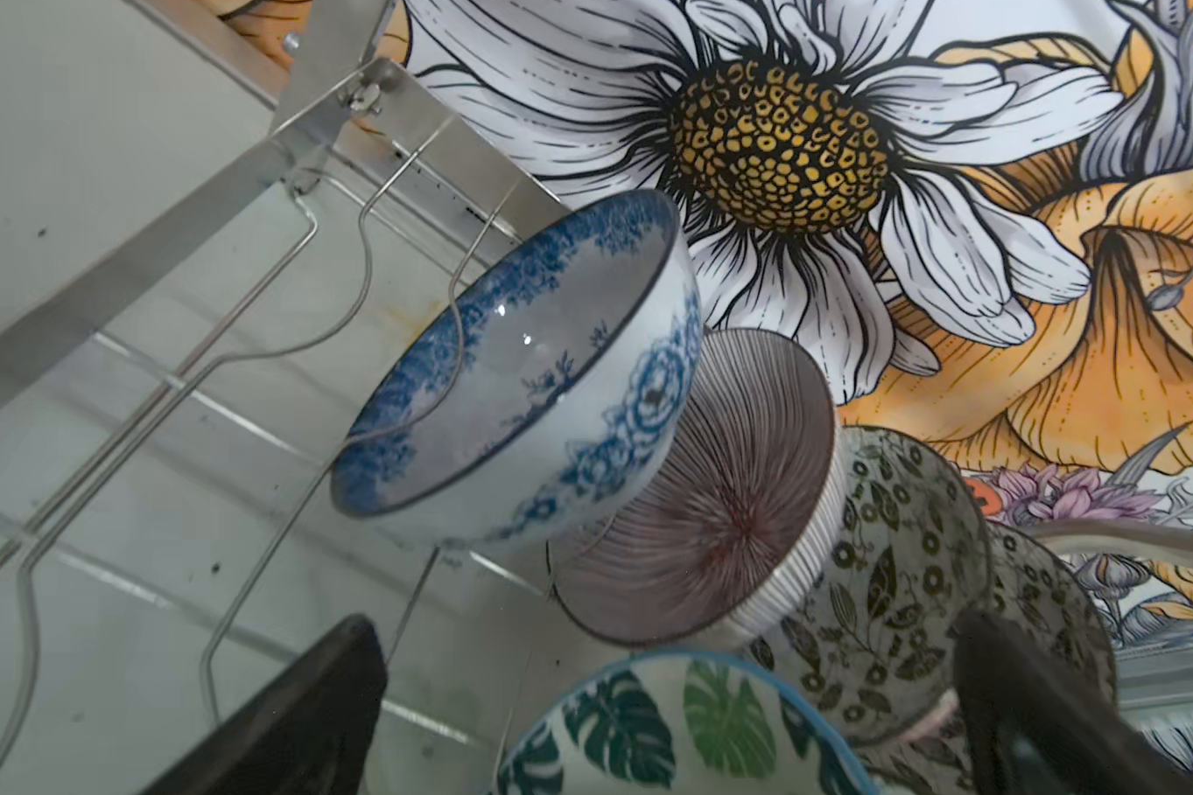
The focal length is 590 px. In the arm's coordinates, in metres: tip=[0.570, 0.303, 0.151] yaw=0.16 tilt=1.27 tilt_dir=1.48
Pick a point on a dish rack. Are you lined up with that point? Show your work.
Dish rack: pixel (94, 515)
Going straight down, the gripper lands at: (368, 745)
Gap right in the picture: about -0.087 m
Gap up in the picture: about 0.042 m
Picture right, in the arm's axes = (cos(yaw), sin(yaw)) = (cos(0.16), sin(0.16)) = (0.987, 0.159)
Picture up, in the arm's axes = (-sin(yaw), cos(yaw)) = (-0.159, 0.987)
Move = gap right * picture right + gap up * picture up = -0.087 * (0.987, 0.159) + 0.042 * (-0.159, 0.987) = (-0.093, 0.028) m
New position = tip + move = (0.570, 0.303) + (-0.093, 0.028) = (0.477, 0.331) m
Length of the move = sqrt((-0.093)^2 + 0.028^2) = 0.097 m
Lined up (within 0.02 m)? 0.097 >= 0.02, so no
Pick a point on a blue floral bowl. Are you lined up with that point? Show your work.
Blue floral bowl: pixel (543, 439)
Going straight down, the gripper lands at: (368, 745)
Gap right in the picture: about -0.016 m (as if seen from straight overhead; perspective puts the point's pixel right of the landing spot)
Gap up in the picture: about 0.037 m
Picture right, in the arm's axes = (cos(yaw), sin(yaw)) = (cos(0.16), sin(0.16)) = (0.987, 0.159)
Picture up, in the arm's axes = (-sin(yaw), cos(yaw)) = (-0.159, 0.987)
Move = gap right * picture right + gap up * picture up = -0.016 * (0.987, 0.159) + 0.037 * (-0.159, 0.987) = (-0.022, 0.034) m
New position = tip + move = (0.570, 0.303) + (-0.022, 0.034) = (0.548, 0.337) m
Length of the move = sqrt((-0.022)^2 + 0.034^2) = 0.040 m
Lined up (within 0.02 m)? 0.040 >= 0.02, so no
